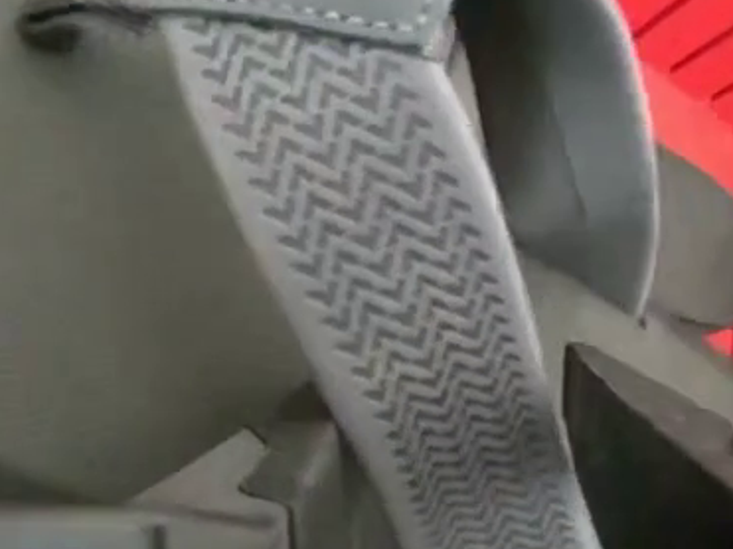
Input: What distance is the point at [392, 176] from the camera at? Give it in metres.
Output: Approximately 0.075 m
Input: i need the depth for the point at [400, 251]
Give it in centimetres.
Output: Approximately 8.0 cm
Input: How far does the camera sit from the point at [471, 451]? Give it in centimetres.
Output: Approximately 9.4 cm
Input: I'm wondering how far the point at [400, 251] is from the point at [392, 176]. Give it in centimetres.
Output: Approximately 1.0 cm
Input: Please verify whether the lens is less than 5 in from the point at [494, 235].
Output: Yes
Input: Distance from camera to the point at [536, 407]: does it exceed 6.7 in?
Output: No
